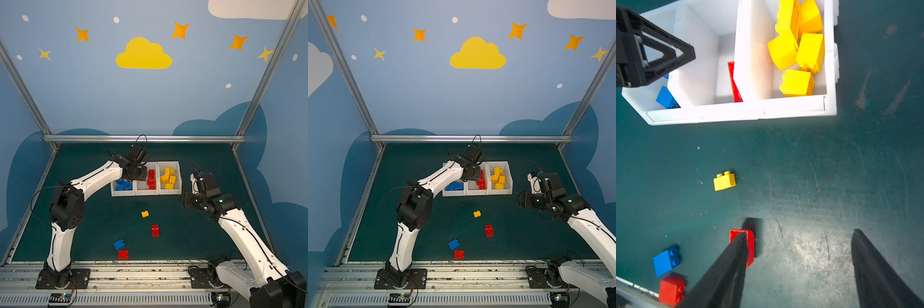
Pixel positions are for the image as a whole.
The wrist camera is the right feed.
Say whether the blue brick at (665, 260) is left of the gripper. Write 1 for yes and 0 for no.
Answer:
1
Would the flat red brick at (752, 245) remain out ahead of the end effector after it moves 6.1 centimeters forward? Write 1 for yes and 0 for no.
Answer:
1
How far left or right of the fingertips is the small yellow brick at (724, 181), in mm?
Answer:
Just about 115 millimeters left.
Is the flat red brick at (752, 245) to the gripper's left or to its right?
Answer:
Confirmed: left.
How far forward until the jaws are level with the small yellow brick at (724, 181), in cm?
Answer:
Something like 17.1 centimeters.
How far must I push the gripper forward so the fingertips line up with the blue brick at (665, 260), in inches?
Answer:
That'd be 5.0 inches.
